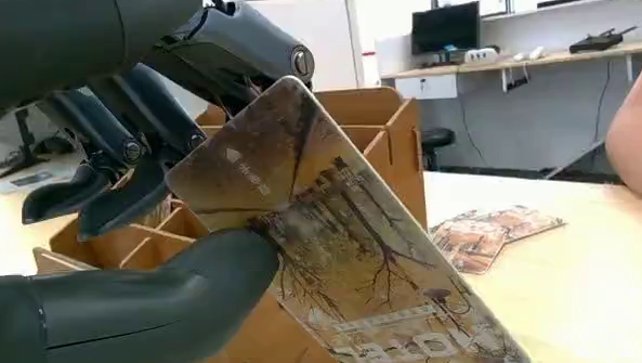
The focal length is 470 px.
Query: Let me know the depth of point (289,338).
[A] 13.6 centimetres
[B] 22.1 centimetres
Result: [B] 22.1 centimetres
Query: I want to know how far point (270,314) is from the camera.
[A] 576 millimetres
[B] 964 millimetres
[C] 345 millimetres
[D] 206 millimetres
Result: [D] 206 millimetres
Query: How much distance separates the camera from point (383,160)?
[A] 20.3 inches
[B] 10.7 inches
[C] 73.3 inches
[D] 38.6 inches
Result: [B] 10.7 inches
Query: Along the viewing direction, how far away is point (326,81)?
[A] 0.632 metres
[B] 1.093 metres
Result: [A] 0.632 metres
